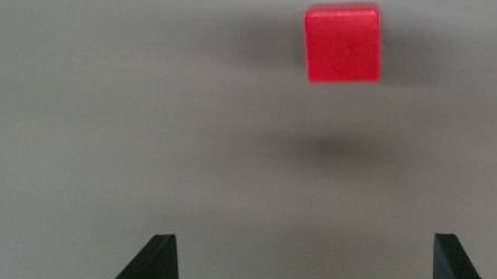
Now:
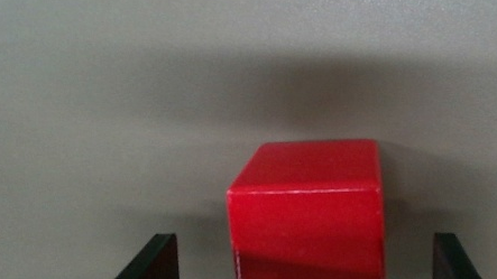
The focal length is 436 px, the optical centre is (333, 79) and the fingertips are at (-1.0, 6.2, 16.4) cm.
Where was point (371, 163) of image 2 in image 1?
[373, 4]
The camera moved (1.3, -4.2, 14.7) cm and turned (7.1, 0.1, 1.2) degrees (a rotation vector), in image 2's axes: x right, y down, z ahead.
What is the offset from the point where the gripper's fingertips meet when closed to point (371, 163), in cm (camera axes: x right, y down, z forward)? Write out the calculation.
Match in image 1: (373, 4)
Lens distortion: small
Corrected for the turn = (373, 4) rotated by (-7.1, -0.1, -1.2) degrees = (371, 58)
Disparity in y = 58 - 163 = -105 px
Pixels from centre = 58 - 79 = -21 px
Depth = (focal length * move down - pixels from centre * move ahead) / disparity = (436 * (-4.2) - (-21) * 14.7) / (-105) = (-1831.2 - (-308.7)) / (-105) = -1522.5 / (-105) = 14.5 cm
Right of the camera = (x - centre x) * depth / focal length = (371 - 333) * 14.5 / 436 = 1.3 cm
Down from the camera = (y - centre y) * depth / focal length = (163 - 79) * 14.5 / 436 = 2.8 cm
Offset = (right, down, depth) - fingertips = (1.3, 2.8, 14.5) - (-1.0, 6.2, 16.4) = (2.3, -3.4, -1.9) cm
Between the fingers? no
